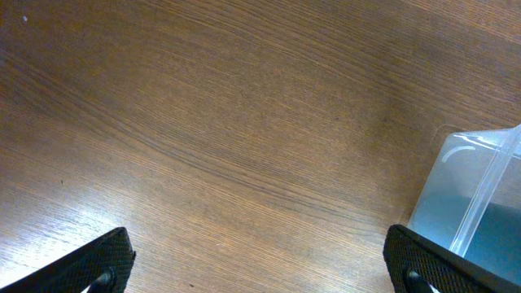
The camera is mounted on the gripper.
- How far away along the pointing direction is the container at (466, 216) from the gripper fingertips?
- 9.5 cm
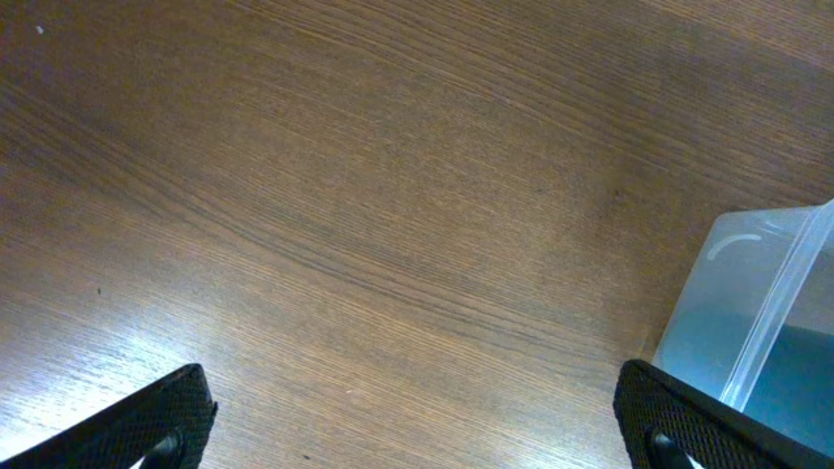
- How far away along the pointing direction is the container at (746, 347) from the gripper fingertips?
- 9.3 cm
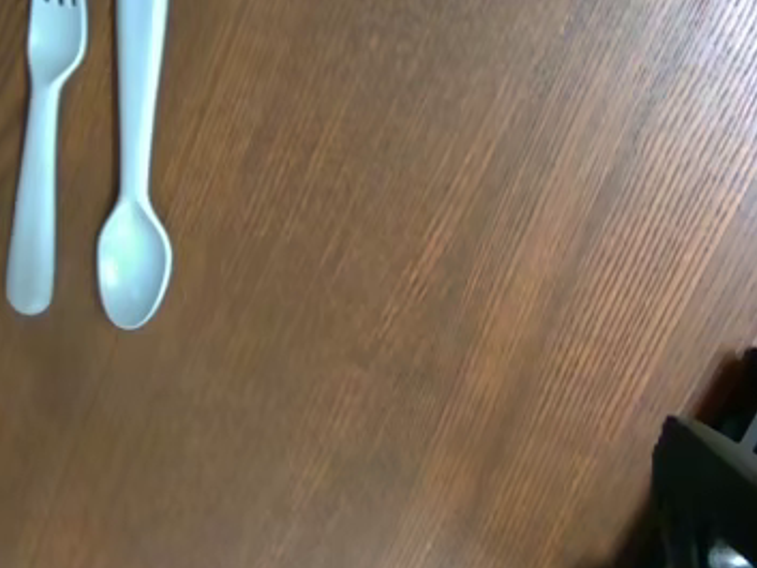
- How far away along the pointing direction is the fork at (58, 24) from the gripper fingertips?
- 22.7 cm
